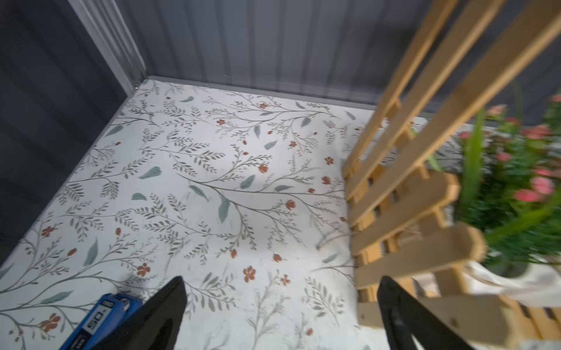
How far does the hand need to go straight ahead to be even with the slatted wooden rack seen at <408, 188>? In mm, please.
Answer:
74mm
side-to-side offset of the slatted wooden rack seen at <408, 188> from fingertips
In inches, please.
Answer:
4.0in to the right
